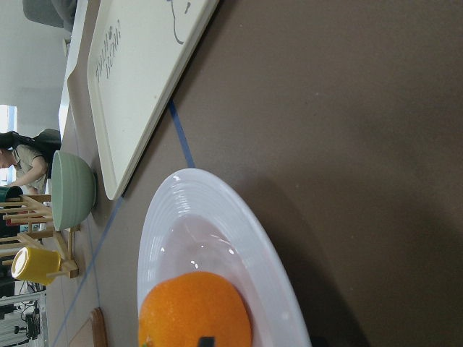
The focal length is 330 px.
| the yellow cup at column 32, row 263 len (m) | 0.092 |
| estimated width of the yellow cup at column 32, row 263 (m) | 0.065 |
